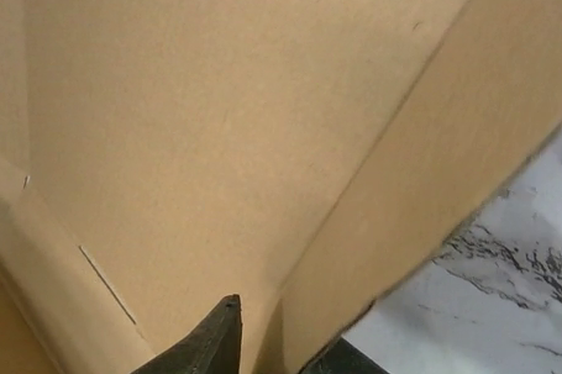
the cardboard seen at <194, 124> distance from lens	8 in.
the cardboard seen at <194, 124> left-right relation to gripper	Left.
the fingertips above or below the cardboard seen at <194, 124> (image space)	Below.
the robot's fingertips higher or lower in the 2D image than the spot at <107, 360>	Higher.
